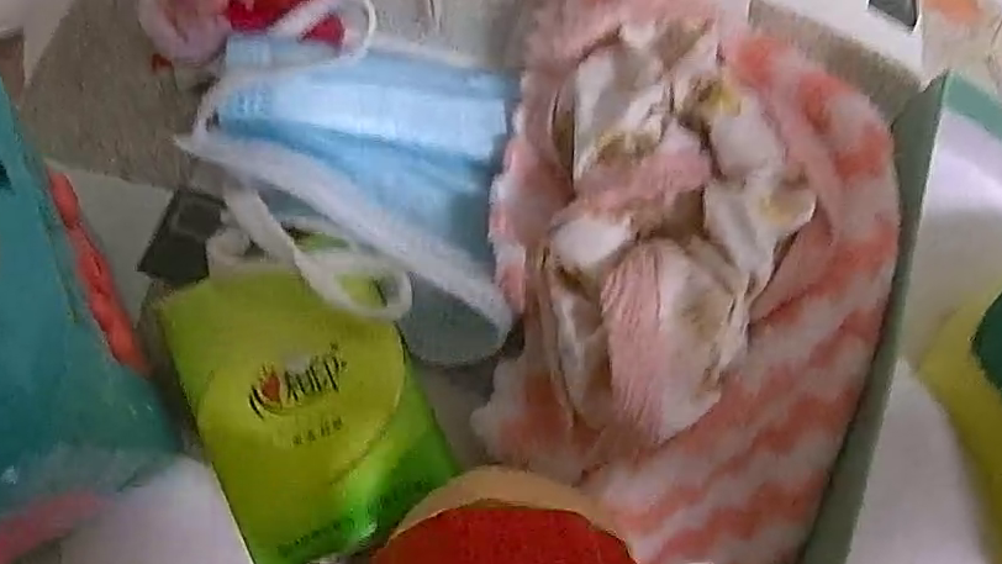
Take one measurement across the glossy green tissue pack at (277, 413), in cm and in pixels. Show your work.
Actual span ≈ 4.7 cm
Edges: (197, 444), (412, 363)
Span in pixels = √((412 − 197)² + (444 − 363)²) = 230 px
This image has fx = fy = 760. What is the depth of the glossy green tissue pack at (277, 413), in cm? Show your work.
Distance from the camera = focal length × actual span ÷ span in pixels = 760 × 4.7 ÷ 230 = 15.5 cm
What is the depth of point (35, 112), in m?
0.173
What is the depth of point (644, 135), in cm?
14.6
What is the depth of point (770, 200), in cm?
14.0
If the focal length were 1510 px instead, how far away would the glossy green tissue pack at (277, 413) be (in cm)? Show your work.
Distance from the camera = focal length × actual span ÷ span in pixels = 1510 × 4.7 ÷ 230 = 30.9 cm
